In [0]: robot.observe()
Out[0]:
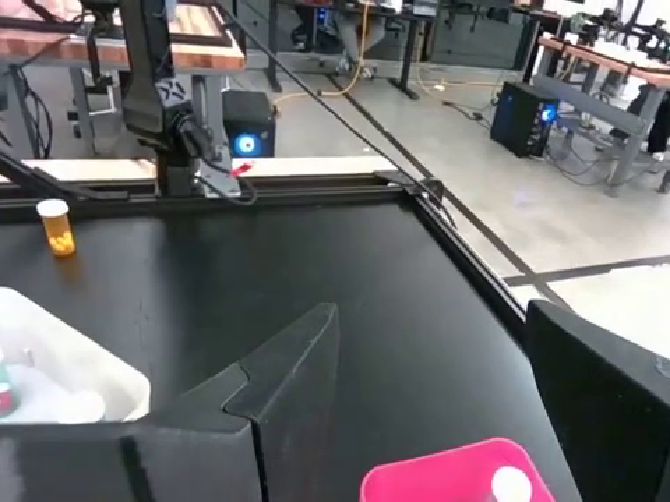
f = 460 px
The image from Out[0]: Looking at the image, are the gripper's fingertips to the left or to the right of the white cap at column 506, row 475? Left
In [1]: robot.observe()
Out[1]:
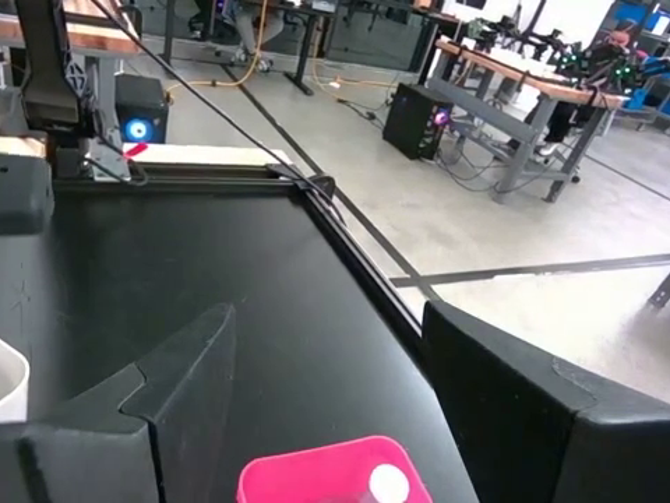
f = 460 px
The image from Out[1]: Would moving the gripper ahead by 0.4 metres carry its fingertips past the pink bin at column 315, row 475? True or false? True
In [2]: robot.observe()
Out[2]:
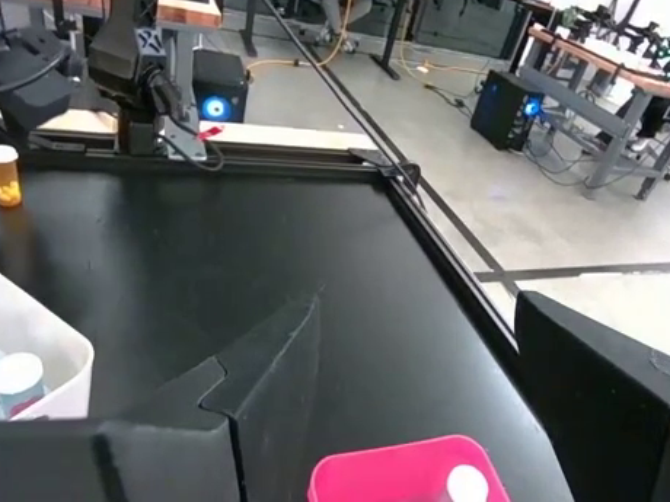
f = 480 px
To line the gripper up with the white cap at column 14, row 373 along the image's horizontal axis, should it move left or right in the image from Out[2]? Left
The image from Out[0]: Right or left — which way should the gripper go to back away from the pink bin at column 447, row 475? Left
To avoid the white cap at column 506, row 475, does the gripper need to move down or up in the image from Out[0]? Up
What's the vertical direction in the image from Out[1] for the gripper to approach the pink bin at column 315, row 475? Down
